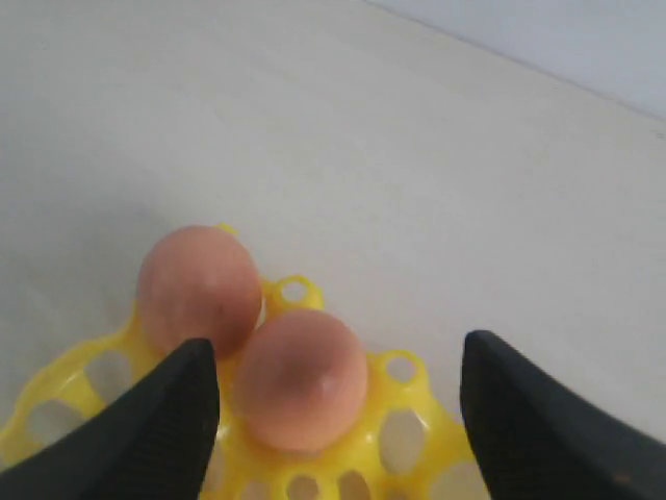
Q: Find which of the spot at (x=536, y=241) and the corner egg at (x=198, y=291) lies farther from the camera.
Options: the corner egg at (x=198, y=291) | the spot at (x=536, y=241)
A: the spot at (x=536, y=241)
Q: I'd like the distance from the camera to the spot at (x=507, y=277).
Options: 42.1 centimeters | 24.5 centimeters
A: 24.5 centimeters
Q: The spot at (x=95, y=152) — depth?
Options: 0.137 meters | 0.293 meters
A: 0.293 meters
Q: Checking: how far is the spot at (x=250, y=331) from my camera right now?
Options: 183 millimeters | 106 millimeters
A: 183 millimeters
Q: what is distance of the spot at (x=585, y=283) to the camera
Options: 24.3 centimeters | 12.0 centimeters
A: 24.3 centimeters
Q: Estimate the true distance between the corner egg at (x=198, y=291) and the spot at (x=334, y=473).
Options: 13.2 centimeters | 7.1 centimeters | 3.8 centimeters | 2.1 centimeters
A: 7.1 centimeters
